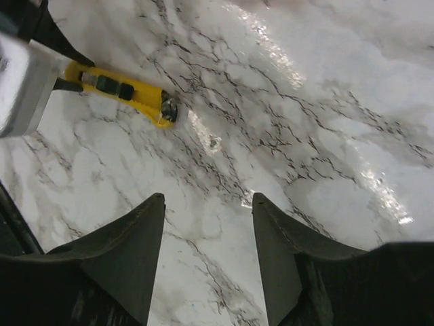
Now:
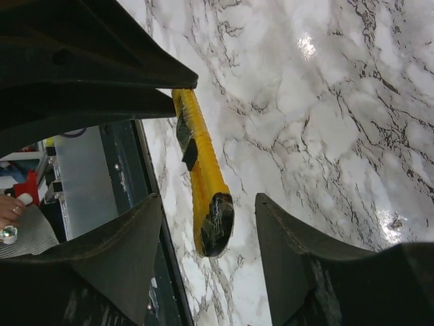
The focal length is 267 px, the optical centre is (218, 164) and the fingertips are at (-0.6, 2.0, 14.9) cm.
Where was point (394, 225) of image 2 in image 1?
[212, 145]
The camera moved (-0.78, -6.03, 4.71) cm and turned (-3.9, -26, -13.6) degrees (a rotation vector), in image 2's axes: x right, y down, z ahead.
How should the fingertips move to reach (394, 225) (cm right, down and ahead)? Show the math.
Same point in image 1: (212, 145)
Lens distortion: small
Corrected for the turn = (212, 145) rotated by (3.9, 26, 13.6) degrees = (348, 138)
Shift in y = 138 − 225 = -87 px
Pixels from centre = 138 − 164 = -26 px
Depth = (focal length × move down − pixels from centre × move ahead) / shift = (267 × (-6.03) − (-26) × 4.71) / (-87) = (-1610.01 − (-122.46)) / (-87) = -1487.55 / (-87) = 17.1 cm
Right of the camera ≈ 11.4 cm
Down from the camera ≈ 4.0 cm
From the fingertips = (right, down, depth) − fingertips = (11.4, 4.0, 17.1) − (-0.6, 2.0, 14.9) = (12.0, 2.0, 2.2) cm
Between the fingers? no
